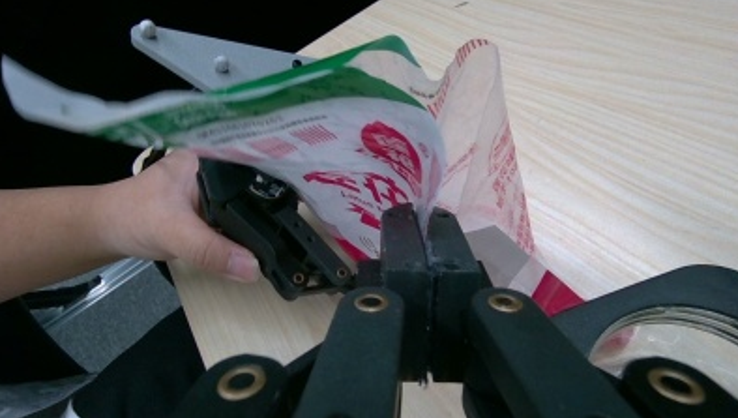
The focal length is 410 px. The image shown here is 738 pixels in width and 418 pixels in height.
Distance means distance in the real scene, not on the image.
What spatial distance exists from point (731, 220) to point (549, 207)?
0.296 feet

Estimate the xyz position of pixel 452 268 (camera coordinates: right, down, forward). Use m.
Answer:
(0.016, 0.012, 0.078)

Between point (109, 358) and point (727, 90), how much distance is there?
1363 mm

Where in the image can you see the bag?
(377,145)

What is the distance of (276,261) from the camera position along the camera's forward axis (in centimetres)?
20.3

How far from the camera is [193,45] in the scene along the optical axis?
0.15 m

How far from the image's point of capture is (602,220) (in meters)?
0.23

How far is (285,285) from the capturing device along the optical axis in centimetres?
20.5

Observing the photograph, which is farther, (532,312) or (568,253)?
(568,253)

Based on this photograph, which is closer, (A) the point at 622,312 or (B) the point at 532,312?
(B) the point at 532,312

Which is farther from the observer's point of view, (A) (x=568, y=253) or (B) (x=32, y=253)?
(B) (x=32, y=253)

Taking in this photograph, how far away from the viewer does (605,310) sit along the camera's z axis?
0.13 m

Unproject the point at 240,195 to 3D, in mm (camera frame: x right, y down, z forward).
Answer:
(-63, -6, 201)

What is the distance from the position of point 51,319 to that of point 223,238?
143.9 centimetres

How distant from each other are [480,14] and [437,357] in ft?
1.36

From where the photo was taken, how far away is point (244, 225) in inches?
7.92

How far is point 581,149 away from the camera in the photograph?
0.27 m

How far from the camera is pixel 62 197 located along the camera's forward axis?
26.3cm
